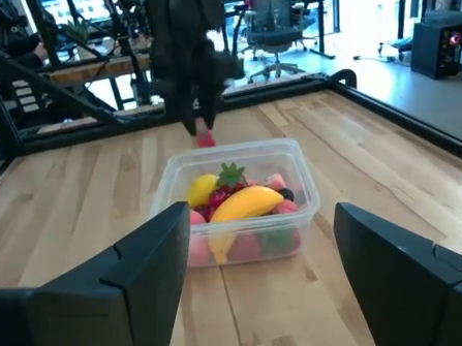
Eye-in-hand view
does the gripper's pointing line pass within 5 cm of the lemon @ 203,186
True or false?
False.
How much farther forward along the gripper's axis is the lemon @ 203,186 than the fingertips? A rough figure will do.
About 29 cm.
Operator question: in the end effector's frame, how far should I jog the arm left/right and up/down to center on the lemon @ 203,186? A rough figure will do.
6 cm to the left, 12 cm down.
